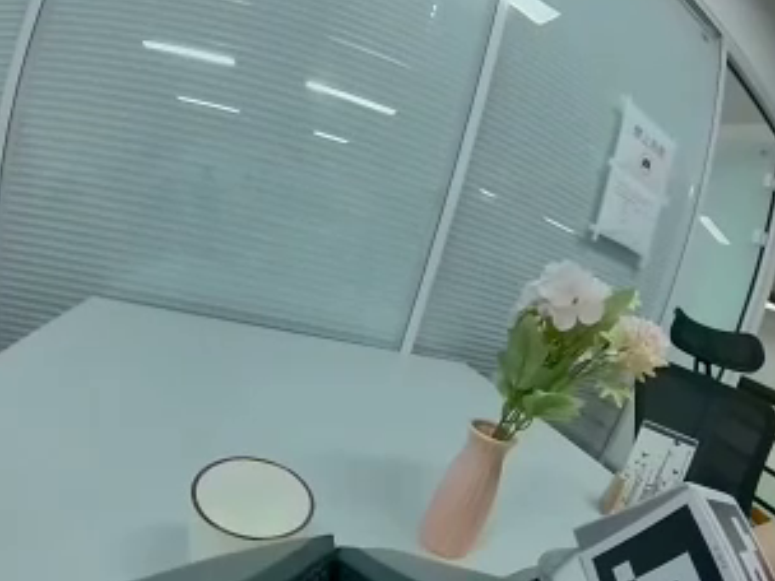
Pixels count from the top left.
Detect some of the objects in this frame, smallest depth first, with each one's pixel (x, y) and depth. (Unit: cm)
- white mug: [238, 503]; 24.6 cm
- flower bouquet: [572, 337]; 28.4 cm
- pink vase: [460, 508]; 33.7 cm
- white paper sheet: [636, 187]; 108.0 cm

